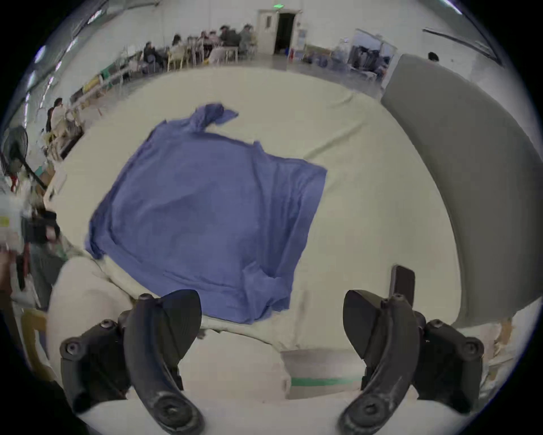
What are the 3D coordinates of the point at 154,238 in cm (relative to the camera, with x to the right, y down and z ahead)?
(-22.3, 3.9, 25.2)

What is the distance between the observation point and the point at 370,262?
0.268 meters

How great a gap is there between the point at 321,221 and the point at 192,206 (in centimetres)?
25.5

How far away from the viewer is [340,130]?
18.78 inches

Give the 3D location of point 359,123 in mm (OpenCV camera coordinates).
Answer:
(372, -400, 539)

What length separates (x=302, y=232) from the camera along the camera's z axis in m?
0.286

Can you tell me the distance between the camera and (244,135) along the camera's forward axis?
1.334 ft

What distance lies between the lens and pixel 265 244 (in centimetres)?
27.0

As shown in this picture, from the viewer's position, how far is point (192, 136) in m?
0.394

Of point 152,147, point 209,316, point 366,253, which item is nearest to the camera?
point 209,316

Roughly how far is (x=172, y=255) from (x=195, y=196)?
127 millimetres

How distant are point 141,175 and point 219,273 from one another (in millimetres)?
334

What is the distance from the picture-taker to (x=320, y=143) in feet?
1.375

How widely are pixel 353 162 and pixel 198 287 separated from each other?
47.1 cm

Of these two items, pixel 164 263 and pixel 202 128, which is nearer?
pixel 164 263

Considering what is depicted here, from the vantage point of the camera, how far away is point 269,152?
379 millimetres

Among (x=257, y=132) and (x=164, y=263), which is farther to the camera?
(x=257, y=132)

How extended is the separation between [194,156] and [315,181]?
0.300 meters

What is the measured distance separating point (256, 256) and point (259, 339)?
137 mm

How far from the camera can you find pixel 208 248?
0.257 metres

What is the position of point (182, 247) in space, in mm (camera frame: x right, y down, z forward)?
(-156, 53, 253)

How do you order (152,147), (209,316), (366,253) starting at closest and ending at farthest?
1. (209,316)
2. (366,253)
3. (152,147)
